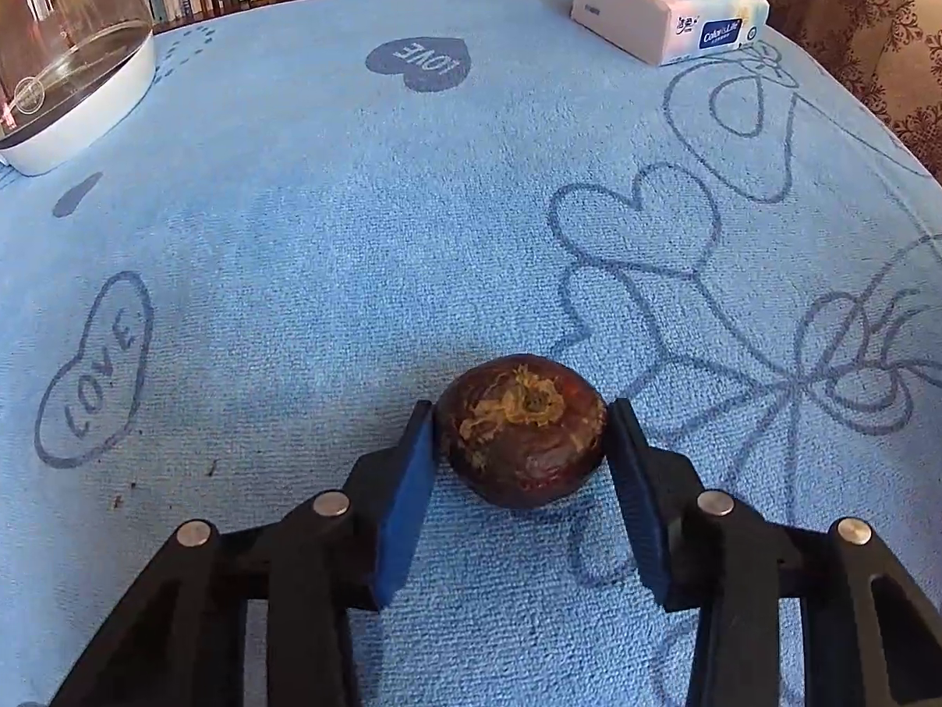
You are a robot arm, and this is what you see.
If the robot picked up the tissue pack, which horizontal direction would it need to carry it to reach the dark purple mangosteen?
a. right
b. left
b

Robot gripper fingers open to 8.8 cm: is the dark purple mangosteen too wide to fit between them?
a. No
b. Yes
a

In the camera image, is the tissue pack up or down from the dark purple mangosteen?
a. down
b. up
b

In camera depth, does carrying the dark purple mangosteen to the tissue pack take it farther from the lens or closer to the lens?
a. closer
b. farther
b

